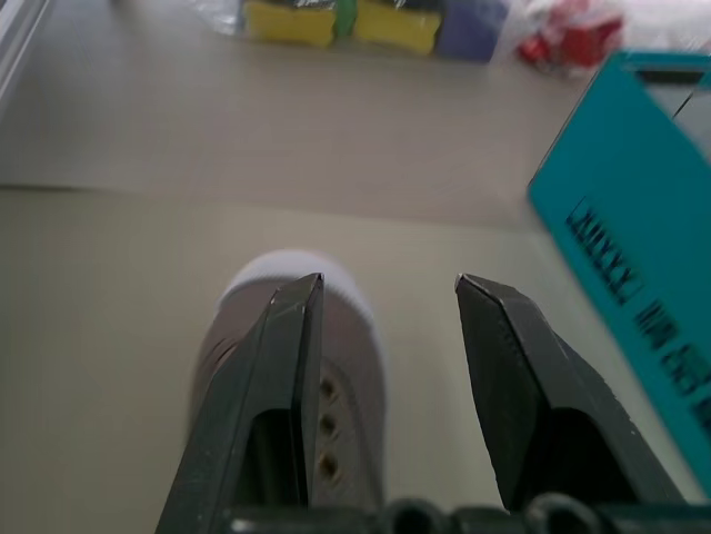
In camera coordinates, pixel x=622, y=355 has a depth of 0.216 metres.
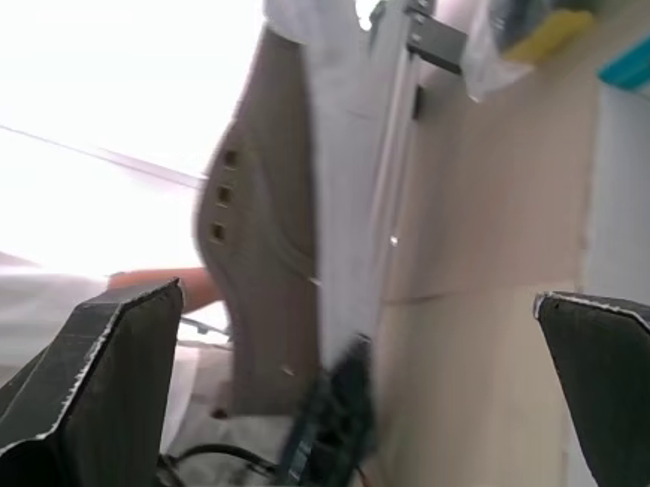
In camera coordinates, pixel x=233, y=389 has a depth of 0.242 metres.
